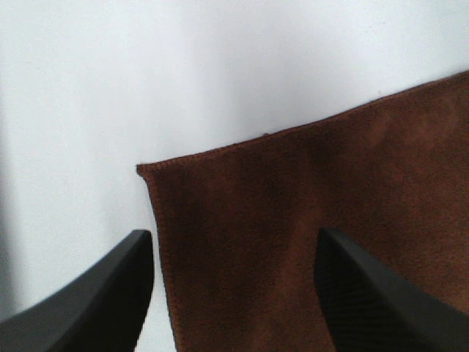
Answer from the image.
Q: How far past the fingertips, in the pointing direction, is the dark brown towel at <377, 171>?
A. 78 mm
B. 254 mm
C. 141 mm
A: A
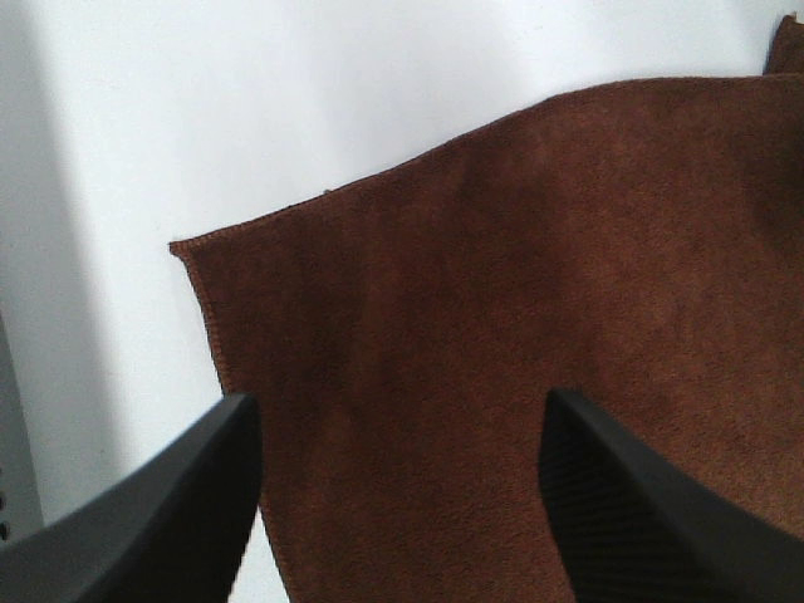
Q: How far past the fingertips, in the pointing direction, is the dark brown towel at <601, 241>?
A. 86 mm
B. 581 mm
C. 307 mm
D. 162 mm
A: D
